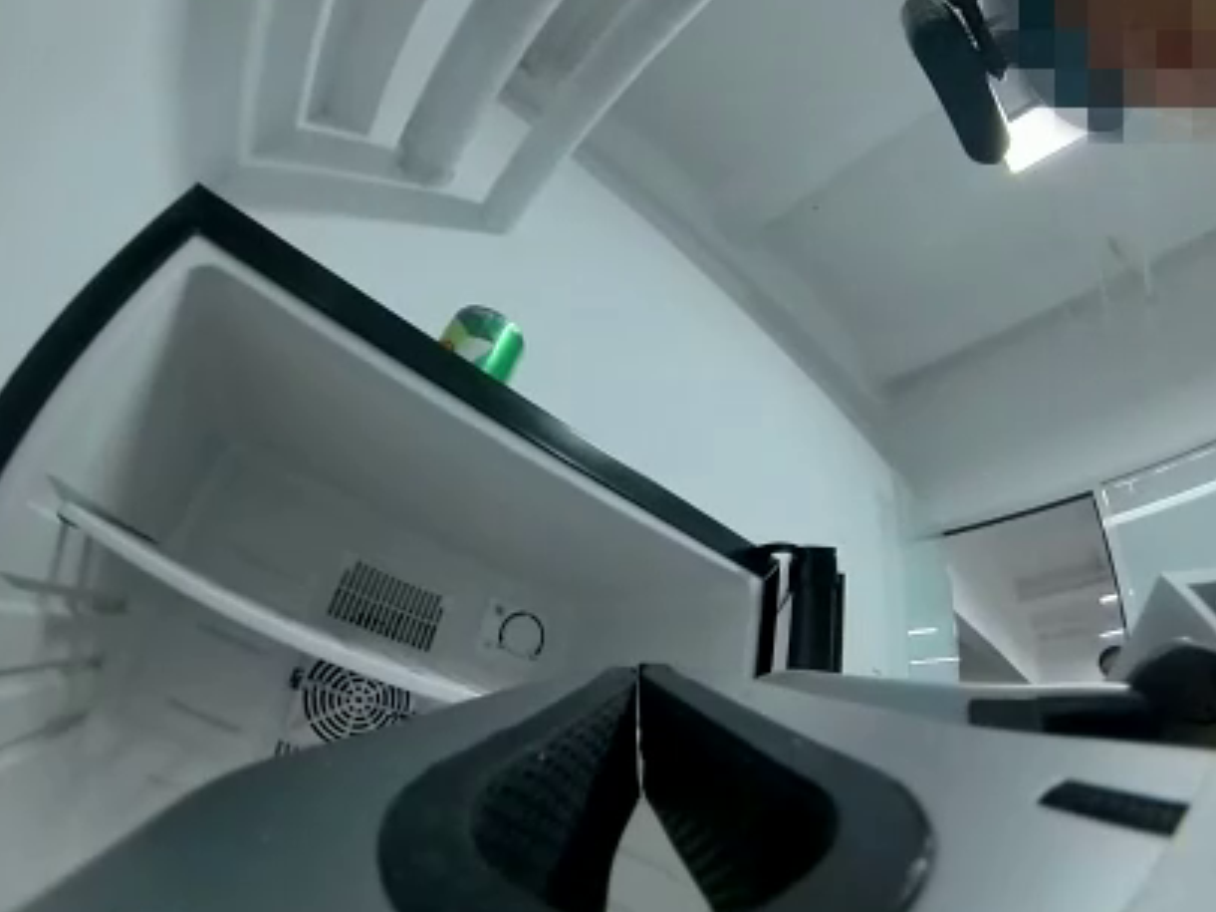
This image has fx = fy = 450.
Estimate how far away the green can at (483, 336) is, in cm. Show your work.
True span: about 6.0 cm
Edges: (454, 317), (519, 360)
Span in pixels = sqrt((519 - 454)^2 + (360 - 317)^2) = 78 px
Depth = focal length * true span / span in pixels = 450 * 6.0 / 78 = 34.6 cm
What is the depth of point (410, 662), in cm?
32.3
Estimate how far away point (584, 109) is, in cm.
73.8
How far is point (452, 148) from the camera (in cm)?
86.0
